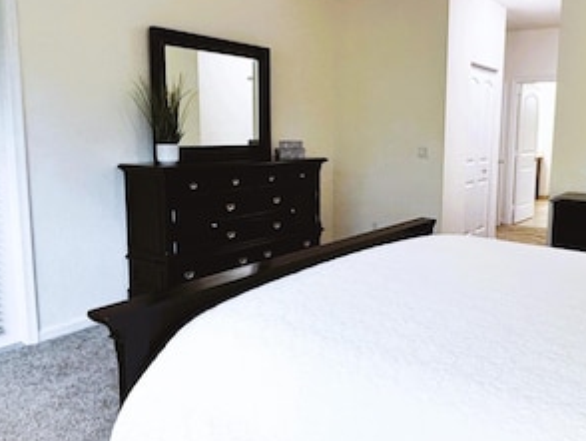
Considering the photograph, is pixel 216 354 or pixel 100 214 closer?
pixel 216 354

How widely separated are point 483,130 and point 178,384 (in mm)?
4426

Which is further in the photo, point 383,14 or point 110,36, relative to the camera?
point 383,14

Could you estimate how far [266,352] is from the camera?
1344mm

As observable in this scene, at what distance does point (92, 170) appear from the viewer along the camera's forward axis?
351 centimetres

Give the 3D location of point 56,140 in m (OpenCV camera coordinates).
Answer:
(-1.36, -0.49, 3.33)

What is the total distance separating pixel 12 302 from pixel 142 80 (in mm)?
1564

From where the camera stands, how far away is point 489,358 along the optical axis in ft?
3.83

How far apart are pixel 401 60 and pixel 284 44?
41.0 inches

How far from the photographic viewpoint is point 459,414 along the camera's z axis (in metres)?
1.00

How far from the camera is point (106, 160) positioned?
3.56 meters

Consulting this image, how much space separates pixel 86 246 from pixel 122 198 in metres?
0.37

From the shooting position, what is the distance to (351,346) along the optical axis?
4.22 ft

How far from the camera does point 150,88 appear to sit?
3.67 metres

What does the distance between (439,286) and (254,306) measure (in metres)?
0.62

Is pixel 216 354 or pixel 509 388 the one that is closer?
pixel 509 388

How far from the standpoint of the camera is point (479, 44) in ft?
15.4

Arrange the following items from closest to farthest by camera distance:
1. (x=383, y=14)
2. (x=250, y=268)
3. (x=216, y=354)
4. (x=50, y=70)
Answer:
(x=216, y=354), (x=250, y=268), (x=50, y=70), (x=383, y=14)

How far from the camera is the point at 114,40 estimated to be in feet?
11.5

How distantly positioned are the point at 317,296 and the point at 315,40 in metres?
3.69

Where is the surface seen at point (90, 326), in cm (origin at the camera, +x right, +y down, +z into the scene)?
(-125, 67, 362)

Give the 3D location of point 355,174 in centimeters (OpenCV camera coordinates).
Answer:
(64, -45, 496)

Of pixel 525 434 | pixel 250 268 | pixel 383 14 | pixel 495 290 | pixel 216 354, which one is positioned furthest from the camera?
pixel 383 14
